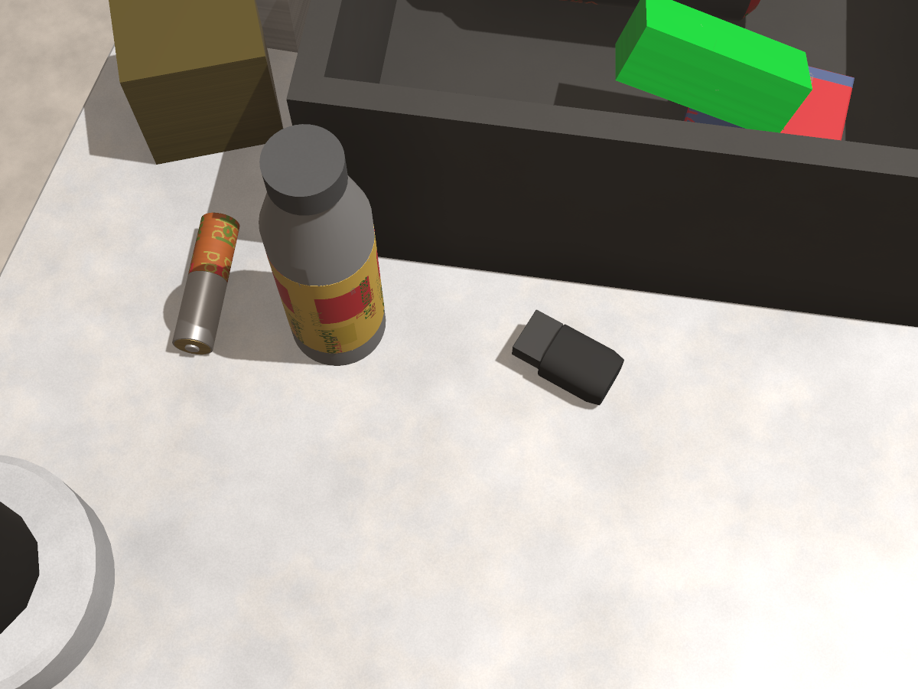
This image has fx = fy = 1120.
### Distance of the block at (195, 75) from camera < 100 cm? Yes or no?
yes

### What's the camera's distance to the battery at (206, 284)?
roughly 50.7 cm

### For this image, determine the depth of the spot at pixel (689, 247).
roughly 48.4 cm

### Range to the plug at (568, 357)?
roughly 49.1 cm

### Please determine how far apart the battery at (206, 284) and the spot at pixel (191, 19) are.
roughly 12.0 cm

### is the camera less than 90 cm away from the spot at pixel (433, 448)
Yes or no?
yes

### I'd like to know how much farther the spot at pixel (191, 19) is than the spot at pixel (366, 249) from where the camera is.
roughly 7.3 cm

